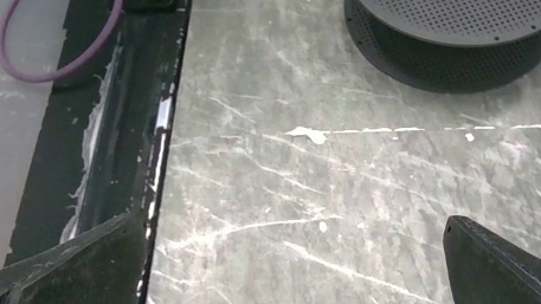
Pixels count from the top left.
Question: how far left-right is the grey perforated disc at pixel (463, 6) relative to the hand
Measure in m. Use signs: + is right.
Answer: 0.124

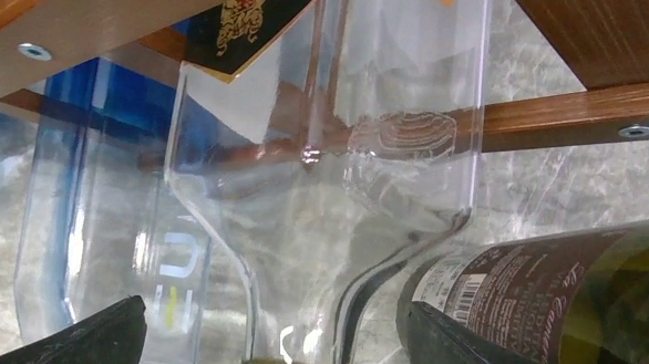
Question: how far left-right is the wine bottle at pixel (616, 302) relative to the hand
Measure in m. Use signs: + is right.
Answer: 0.077

